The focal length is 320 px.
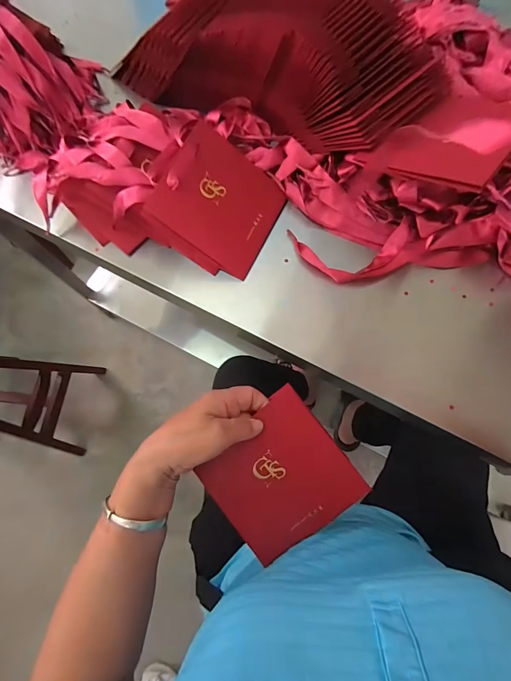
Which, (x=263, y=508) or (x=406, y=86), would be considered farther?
(x=406, y=86)

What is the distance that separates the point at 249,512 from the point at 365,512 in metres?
0.186

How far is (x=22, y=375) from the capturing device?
4.393 ft

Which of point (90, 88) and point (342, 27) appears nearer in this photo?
point (342, 27)

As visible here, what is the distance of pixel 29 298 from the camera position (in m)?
1.509

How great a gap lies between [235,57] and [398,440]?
61.6cm

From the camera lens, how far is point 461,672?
175 millimetres

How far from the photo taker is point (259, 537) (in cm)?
32.0

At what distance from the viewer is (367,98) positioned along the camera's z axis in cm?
34.9

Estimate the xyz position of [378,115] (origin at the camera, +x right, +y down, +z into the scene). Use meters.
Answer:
(0.137, -0.250, 0.351)

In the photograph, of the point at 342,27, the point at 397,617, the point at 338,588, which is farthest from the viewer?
the point at 342,27

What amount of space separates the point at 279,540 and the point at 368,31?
565mm

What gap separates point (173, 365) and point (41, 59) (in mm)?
913

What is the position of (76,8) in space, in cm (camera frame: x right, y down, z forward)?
(-57.9, -107.6, 102.0)

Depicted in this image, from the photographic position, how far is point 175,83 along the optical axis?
0.462 m

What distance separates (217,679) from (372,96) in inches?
20.35

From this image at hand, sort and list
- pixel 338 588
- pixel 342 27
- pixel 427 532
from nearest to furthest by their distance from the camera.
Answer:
1. pixel 338 588
2. pixel 342 27
3. pixel 427 532

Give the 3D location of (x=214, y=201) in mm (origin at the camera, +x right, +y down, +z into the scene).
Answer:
(-49, -166, 376)

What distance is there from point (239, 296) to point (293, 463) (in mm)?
500

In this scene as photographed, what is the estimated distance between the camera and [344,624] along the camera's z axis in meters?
0.203

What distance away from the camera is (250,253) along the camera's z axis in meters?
0.401

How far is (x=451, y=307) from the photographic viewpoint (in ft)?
1.560
